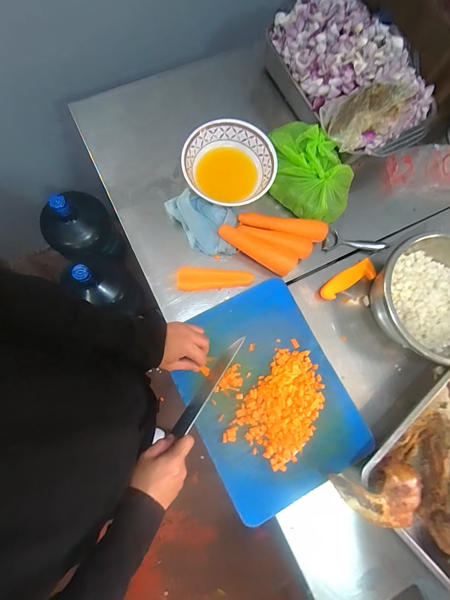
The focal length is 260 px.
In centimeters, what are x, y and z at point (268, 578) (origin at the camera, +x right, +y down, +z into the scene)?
(19.2, 124.1, 115.5)

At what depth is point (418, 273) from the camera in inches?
23.16

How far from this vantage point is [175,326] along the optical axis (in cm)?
46.7

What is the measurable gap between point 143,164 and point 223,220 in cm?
25.5

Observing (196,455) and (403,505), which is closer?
(403,505)

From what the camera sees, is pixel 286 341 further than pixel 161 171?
No

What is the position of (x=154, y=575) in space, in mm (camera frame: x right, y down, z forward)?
(-322, 1243, 1132)

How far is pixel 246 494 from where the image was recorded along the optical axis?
0.481 meters

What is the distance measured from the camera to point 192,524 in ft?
3.822

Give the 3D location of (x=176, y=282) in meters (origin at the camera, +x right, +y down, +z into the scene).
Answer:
(-0.106, -0.037, 0.566)

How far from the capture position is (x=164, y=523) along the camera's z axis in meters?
1.161

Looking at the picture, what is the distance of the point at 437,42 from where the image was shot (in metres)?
0.618

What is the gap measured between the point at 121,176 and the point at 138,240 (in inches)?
6.80

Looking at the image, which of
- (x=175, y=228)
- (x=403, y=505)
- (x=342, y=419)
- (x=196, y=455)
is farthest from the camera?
(x=196, y=455)

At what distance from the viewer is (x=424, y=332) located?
56.4 cm

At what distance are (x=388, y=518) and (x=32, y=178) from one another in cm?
142.7

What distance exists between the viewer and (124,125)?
65.4 centimetres

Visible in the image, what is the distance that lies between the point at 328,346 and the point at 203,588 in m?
1.364

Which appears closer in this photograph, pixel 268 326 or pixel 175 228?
pixel 268 326

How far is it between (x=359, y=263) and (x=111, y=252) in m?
0.943

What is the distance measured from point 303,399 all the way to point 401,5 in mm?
899

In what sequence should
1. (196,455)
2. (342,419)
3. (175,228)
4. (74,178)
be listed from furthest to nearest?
(196,455) > (74,178) > (175,228) > (342,419)

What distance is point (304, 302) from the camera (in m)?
0.595
